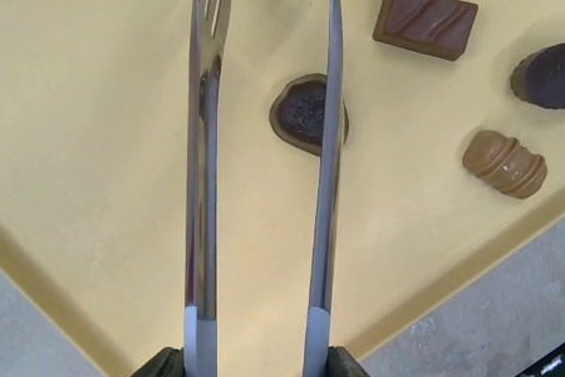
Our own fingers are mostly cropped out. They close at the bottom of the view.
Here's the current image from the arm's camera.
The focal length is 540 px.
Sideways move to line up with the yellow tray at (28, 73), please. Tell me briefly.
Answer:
9.5 centimetres to the left, approximately.
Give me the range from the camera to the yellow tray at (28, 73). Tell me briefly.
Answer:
That's 21.4 centimetres.
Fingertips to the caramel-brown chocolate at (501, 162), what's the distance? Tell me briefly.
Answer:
13.6 centimetres.
